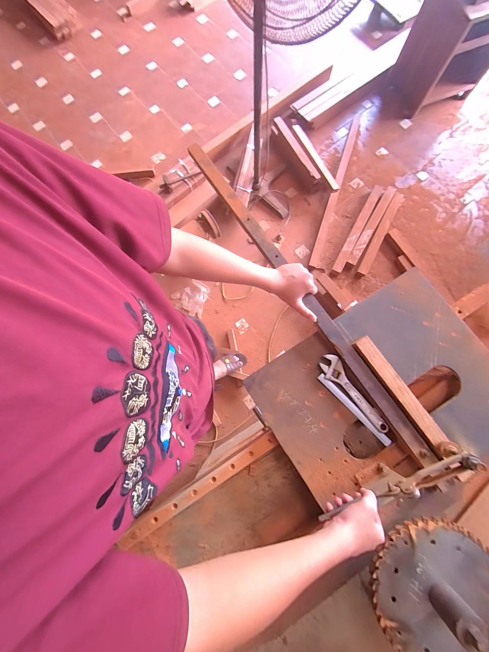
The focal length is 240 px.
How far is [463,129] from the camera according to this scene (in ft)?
5.81

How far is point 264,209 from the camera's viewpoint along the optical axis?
158.8cm

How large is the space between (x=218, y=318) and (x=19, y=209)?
1.28 m

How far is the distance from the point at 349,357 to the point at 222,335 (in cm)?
97.9

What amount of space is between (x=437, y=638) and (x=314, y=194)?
72.37 inches

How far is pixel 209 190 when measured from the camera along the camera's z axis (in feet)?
4.81

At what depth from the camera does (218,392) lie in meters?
1.36

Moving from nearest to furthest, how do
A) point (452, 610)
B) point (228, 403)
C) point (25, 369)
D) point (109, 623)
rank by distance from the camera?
point (25, 369) → point (109, 623) → point (452, 610) → point (228, 403)

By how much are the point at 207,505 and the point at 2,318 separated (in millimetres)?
591

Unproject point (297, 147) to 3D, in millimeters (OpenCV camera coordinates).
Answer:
(358, -1203, 1615)

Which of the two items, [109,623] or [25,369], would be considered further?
[109,623]

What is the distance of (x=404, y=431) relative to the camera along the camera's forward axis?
1.635ft

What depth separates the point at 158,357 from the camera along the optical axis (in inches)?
10.63

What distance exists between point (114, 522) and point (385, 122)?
2700 mm

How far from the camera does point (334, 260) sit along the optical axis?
1.53 meters

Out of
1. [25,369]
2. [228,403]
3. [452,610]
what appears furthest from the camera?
[228,403]

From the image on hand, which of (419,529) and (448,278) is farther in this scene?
(448,278)

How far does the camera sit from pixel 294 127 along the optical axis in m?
1.65

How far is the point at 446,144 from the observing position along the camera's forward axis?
1.72 metres

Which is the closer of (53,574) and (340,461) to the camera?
(53,574)

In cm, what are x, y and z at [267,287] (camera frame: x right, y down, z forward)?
(5.1, -8.4, 52.8)

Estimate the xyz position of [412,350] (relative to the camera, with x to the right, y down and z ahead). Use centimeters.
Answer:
(38.1, 5.5, 54.5)

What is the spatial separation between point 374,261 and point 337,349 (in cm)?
122.2
